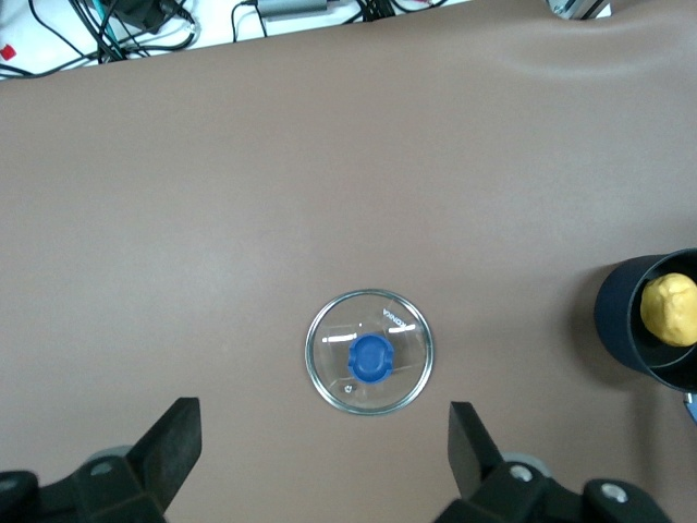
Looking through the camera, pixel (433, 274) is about 58 centimetres away.
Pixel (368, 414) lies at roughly 57 centimetres from the camera.
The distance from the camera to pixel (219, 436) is 57 centimetres.
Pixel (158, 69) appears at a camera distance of 60 centimetres.
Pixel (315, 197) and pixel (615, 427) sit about 51 centimetres from each other.
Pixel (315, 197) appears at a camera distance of 59 centimetres.
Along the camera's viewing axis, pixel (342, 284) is 58 centimetres out.
